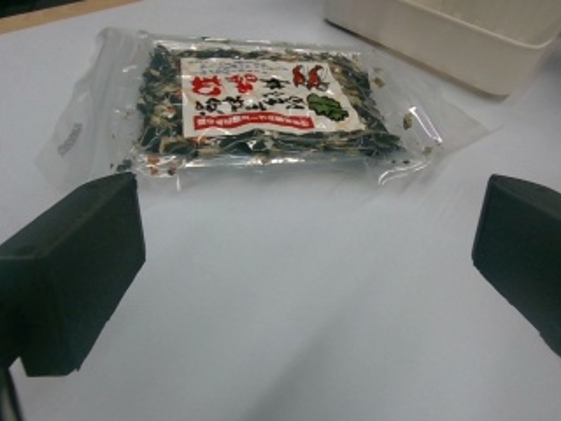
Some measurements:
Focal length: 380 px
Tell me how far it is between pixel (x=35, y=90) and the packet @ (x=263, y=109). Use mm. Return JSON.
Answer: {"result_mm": 164}
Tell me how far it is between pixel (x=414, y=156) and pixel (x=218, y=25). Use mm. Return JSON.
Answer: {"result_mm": 247}
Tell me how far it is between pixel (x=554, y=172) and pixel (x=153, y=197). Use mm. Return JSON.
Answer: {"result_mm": 284}
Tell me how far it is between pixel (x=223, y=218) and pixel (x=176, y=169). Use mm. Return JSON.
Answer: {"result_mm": 40}
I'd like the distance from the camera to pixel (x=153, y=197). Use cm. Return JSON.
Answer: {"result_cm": 22}
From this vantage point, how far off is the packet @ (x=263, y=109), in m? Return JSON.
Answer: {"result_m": 0.26}
